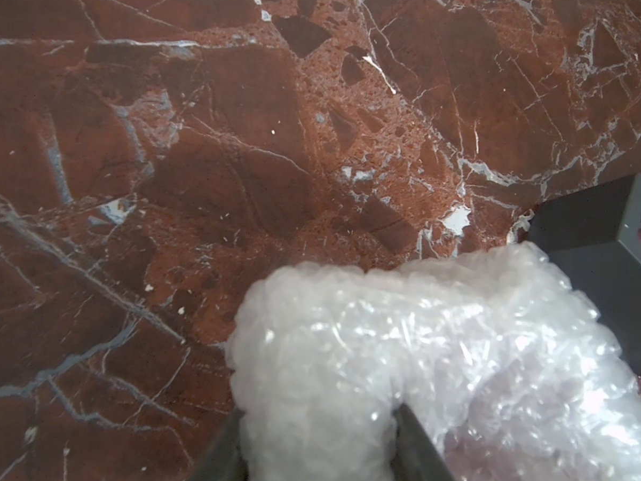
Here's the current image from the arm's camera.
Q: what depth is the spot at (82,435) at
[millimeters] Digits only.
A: 133
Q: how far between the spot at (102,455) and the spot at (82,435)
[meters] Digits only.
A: 0.010
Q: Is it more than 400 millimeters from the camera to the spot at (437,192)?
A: no
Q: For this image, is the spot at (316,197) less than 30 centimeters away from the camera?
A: yes
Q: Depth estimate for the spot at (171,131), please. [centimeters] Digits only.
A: 16.0
